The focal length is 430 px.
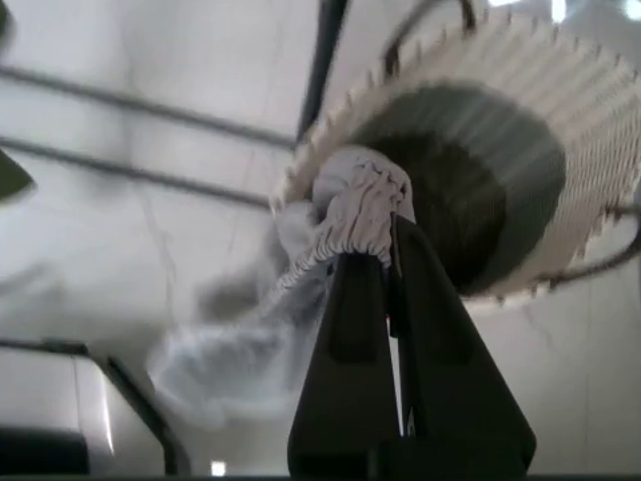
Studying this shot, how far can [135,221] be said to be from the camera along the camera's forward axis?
2.792 ft

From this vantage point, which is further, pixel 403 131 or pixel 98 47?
pixel 98 47

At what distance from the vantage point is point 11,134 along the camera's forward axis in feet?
2.808

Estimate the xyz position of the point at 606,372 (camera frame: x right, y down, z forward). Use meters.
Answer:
(0.626, 0.288, 0.900)

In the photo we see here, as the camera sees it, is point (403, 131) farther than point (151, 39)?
No

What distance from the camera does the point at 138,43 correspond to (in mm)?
920

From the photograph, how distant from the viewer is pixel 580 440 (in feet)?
2.832

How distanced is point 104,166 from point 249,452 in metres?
0.609

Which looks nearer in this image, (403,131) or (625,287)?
(403,131)

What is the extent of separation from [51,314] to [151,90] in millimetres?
474

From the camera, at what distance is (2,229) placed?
82.0cm

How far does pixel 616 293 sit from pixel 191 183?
0.960 metres

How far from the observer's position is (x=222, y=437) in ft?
2.598

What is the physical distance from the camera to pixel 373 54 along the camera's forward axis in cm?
98.7

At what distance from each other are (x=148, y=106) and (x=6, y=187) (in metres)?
0.442

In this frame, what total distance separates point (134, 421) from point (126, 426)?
0.012m

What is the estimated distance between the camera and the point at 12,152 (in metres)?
0.850

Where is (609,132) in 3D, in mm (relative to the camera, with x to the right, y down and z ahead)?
(402, -149, 573)

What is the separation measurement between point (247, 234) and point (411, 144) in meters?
0.364

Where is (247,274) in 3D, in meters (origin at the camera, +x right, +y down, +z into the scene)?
(-0.140, 0.066, 0.854)

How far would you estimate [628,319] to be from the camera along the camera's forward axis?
3.049 feet
